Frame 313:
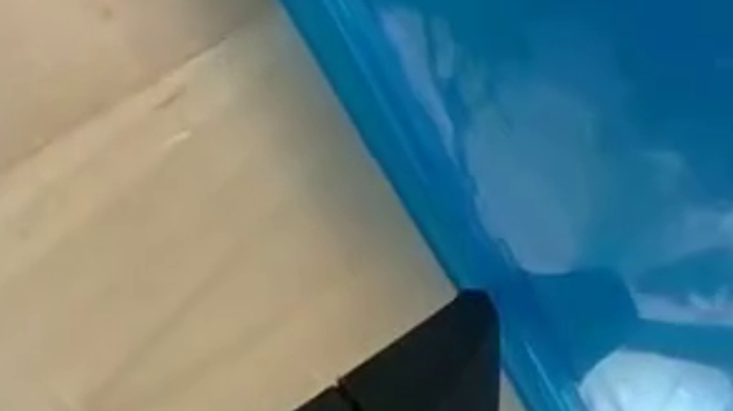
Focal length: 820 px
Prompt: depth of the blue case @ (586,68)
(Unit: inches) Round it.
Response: Approximately 5in

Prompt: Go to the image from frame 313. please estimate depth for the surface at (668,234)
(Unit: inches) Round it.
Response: Approximately 5in

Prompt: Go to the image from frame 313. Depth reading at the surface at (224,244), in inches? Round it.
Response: Approximately 5in

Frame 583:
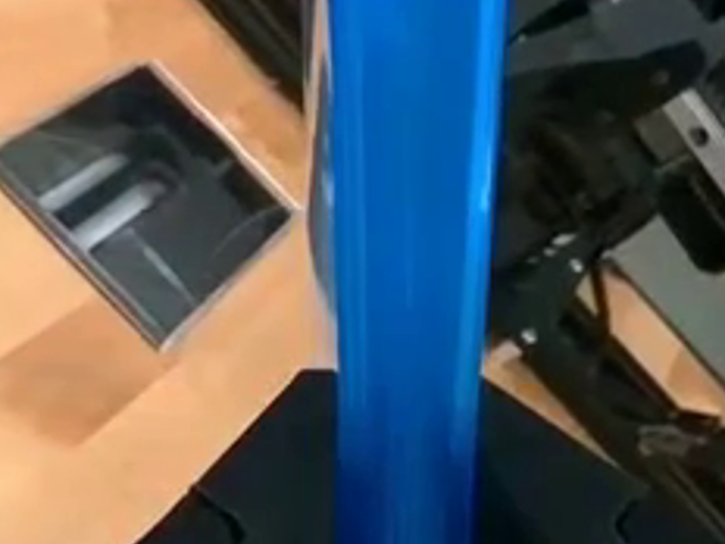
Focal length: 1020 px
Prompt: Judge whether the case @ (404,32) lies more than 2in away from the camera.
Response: Yes

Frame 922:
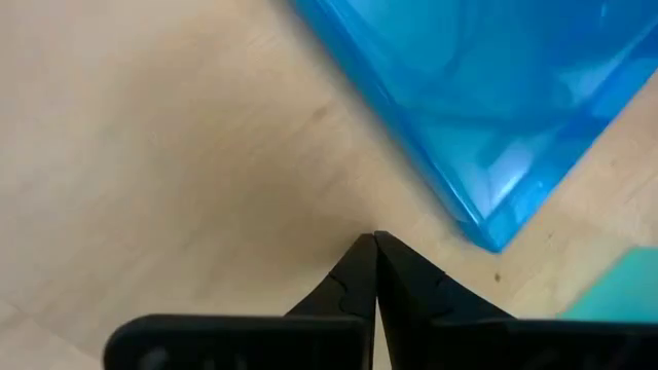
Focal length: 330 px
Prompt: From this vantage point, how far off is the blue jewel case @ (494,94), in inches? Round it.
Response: Approximately 5in

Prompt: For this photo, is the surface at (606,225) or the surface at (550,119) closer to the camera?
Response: The surface at (550,119)

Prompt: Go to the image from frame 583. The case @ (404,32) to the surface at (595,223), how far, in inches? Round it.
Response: Approximately 21in

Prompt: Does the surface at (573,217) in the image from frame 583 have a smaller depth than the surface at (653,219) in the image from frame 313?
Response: No

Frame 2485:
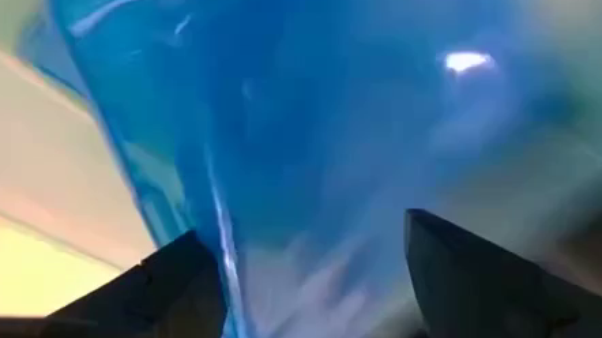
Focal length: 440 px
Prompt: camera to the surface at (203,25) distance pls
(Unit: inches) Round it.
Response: Approximately 7in

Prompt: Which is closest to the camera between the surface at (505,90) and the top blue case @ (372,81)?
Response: The top blue case @ (372,81)

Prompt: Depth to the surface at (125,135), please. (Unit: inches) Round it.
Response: Approximately 7in

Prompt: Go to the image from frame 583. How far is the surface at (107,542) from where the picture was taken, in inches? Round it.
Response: Approximately 16in

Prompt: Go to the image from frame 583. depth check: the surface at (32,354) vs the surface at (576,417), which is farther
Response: The surface at (576,417)

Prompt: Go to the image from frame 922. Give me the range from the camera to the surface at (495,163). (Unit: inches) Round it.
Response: Approximately 5in

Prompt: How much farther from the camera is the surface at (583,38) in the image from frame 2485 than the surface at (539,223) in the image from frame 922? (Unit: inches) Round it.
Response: 4in

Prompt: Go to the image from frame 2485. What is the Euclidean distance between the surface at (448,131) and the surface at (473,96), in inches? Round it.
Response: Approximately 1in

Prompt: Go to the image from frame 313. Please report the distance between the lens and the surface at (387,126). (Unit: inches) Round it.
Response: Approximately 5in

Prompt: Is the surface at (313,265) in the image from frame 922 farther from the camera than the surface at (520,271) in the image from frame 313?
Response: No

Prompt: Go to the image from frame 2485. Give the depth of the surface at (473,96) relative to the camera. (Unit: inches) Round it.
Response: Approximately 9in

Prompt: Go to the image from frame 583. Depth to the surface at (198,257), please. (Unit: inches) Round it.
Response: Approximately 20in

